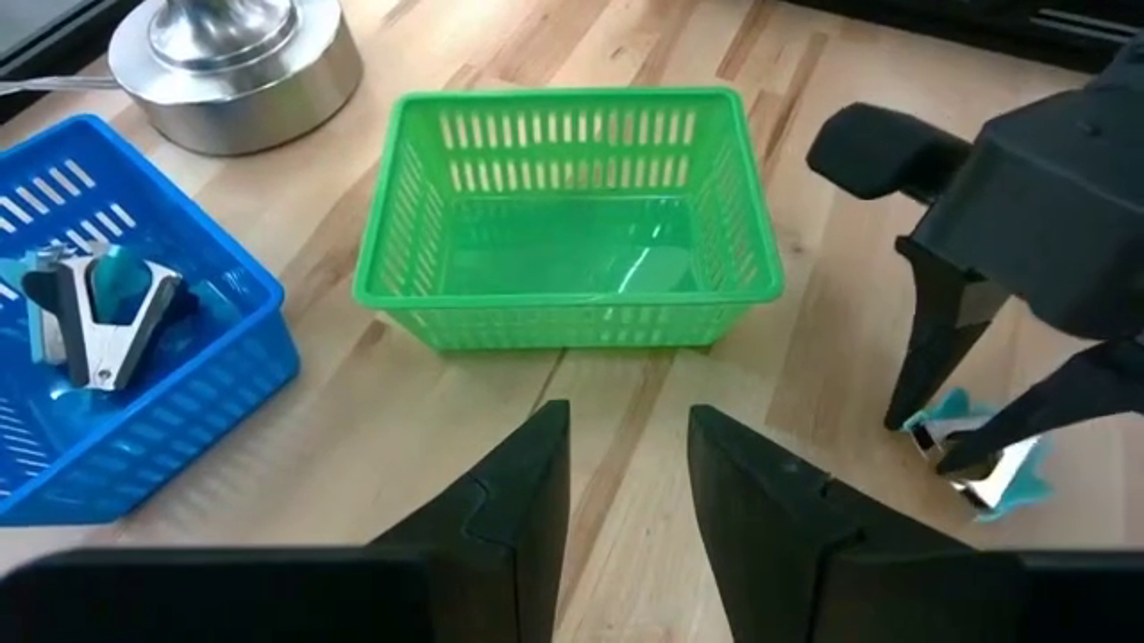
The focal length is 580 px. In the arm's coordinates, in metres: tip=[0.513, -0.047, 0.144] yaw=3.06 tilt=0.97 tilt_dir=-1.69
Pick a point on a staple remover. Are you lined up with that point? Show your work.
Staple remover: at (93, 318)
Where the gripper would land if it went straight down: (588, 573)
Offset right in the image ≈ -0.200 m
Offset up in the image ≈ 0.089 m
Image right, in the arm's axes = (cos(yaw), sin(yaw)) = (cos(3.06), sin(3.06)) = (-0.997, 0.082)
Image up, in the arm's axes = (-sin(yaw), cos(yaw)) = (-0.082, -0.997)
Move = offset right · image right + offset up · image up = -0.200 · (-0.997, 0.082) + 0.089 · (-0.082, -0.997) = (0.192, -0.105) m
New position = tip + move = (0.513, -0.047) + (0.192, -0.105) = (0.705, -0.152) m
Length of the move = √(0.192² + (-0.105)²) = 0.219 m
Lined up (within 0.02 m)? 0.219 ≥ 0.02, so no
